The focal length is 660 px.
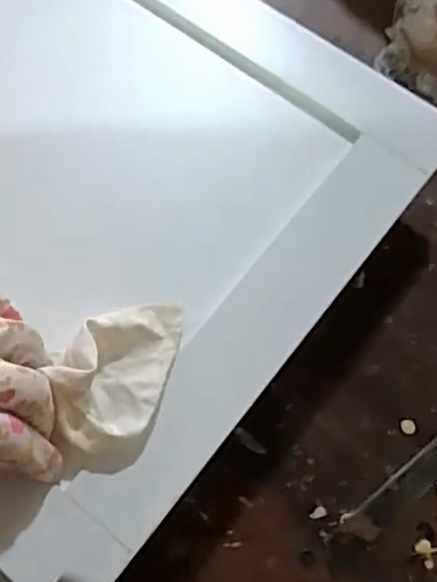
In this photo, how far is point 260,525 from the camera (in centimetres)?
37.9

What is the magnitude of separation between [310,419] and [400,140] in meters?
0.174

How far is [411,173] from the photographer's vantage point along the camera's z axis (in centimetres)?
39.9

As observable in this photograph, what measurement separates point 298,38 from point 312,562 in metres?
0.317

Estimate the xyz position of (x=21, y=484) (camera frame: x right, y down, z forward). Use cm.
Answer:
(-9.7, 9.4, 30.9)

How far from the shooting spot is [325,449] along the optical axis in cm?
39.9

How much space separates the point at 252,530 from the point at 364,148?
0.756 feet

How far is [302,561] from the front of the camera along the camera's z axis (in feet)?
1.229

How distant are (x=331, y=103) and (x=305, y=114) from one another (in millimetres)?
18

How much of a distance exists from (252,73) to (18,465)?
278 mm

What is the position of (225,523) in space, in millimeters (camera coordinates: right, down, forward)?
(2, 132, 376)

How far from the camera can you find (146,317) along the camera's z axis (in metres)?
0.352

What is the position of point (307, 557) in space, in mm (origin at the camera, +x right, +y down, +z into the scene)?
(47, 149, 376)

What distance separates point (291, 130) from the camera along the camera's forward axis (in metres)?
0.403

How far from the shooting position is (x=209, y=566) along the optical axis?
0.367m

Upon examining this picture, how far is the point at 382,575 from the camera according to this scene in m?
0.378

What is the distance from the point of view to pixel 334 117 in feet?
1.359
